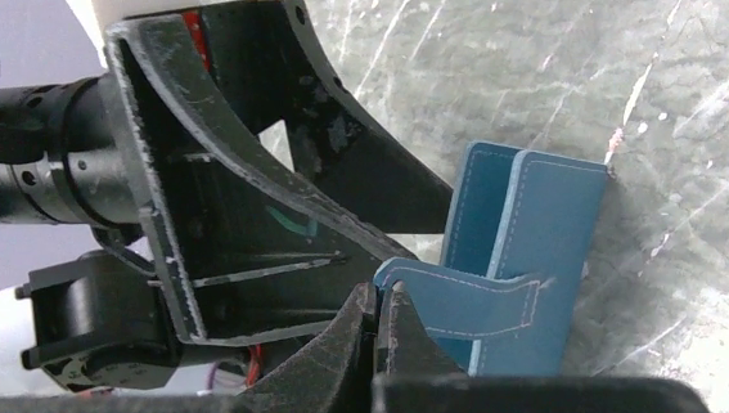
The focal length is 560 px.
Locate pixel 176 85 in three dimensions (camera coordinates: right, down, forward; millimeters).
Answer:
(-50, -32, 155)

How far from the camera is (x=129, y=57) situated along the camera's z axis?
154 millimetres

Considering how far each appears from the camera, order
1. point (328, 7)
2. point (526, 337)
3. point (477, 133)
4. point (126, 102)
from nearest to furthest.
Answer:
point (126, 102) < point (526, 337) < point (477, 133) < point (328, 7)

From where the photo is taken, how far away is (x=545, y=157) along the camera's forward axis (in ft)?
0.65

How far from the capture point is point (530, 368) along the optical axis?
0.22 meters

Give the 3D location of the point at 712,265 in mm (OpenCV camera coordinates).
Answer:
(128, 22, 194)

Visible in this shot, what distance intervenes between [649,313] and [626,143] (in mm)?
70

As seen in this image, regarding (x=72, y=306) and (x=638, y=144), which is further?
(x=72, y=306)

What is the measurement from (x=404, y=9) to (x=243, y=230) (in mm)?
210

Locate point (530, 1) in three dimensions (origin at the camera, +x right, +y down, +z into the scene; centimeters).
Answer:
(8.0, -9.8, 26.6)

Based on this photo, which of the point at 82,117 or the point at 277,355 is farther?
the point at 277,355

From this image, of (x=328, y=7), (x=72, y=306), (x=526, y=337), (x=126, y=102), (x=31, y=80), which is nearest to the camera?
(x=126, y=102)

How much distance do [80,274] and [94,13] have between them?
25.0 centimetres

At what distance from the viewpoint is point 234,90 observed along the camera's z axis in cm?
20.9

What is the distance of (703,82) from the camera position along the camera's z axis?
20.1 cm

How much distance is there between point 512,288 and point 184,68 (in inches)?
4.85

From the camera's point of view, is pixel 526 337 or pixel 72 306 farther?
pixel 72 306

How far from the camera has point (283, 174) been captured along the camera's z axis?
0.17 metres

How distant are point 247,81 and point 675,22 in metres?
0.17

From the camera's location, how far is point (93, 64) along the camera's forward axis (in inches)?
23.12

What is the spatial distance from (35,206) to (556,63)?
0.733ft

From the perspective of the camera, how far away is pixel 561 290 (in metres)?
0.22

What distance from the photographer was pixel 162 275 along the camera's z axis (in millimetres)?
175
